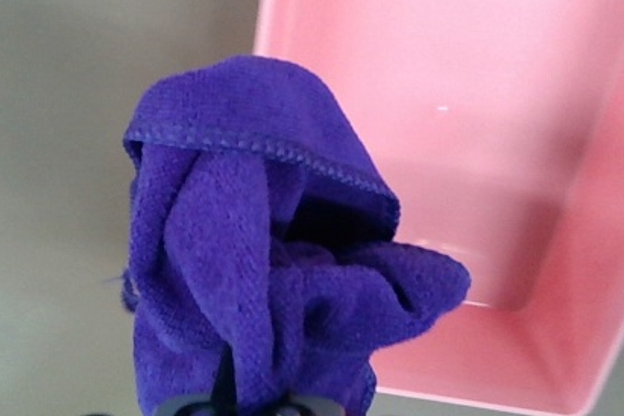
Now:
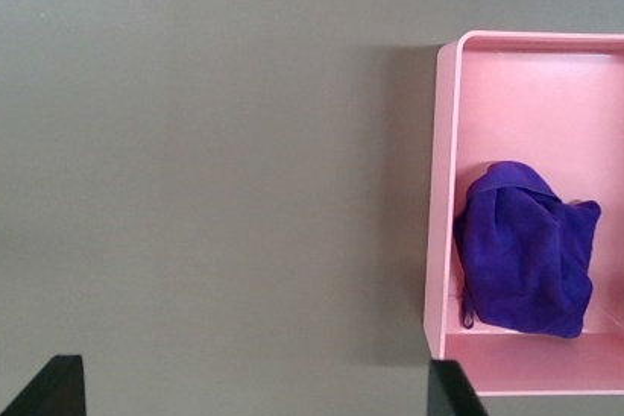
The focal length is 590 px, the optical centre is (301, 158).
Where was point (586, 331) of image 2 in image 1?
[472, 303]
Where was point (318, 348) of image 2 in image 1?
[105, 264]
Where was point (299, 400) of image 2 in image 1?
[81, 322]
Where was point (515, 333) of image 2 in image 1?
hidden
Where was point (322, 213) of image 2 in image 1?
[116, 83]
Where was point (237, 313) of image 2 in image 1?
out of view
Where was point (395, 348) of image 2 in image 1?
hidden
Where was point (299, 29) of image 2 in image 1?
out of view
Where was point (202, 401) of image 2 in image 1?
out of view
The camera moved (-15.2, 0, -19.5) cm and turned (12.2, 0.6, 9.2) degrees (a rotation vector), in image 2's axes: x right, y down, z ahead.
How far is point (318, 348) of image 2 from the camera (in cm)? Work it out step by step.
In image 1: (105, 264)
Lens distortion: small
Corrected for the turn = (105, 264) rotated by (-12.2, -0.6, -9.2) degrees = (116, 435)
Disparity in x = 116 - 318 = -202 px
Pixels from centre = 116 - 301 = -185 px
Depth = (focal length * move right - pixels from centre * move ahead) / disparity = (590 * (-15.2) - (-185) * (-19.5)) / (-202) = (-8968 - 3607.5) / (-202) = -12575.5 / (-202) = 62.3 cm
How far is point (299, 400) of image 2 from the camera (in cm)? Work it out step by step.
In image 1: (81, 322)
Lens distortion: small
Corrected for the turn = (81, 322) rotated by (-12.2, -0.6, -9.2) degrees = (95, 507)
Disparity in x = 95 - 299 = -204 px
Pixels from centre = 95 - 301 = -206 px
Depth = (focal length * move right - pixels from centre * move ahead) / disparity = (590 * (-15.2) - (-206) * (-19.5)) / (-204) = (-8968 - 4017) / (-204) = -12985 / (-204) = 63.7 cm
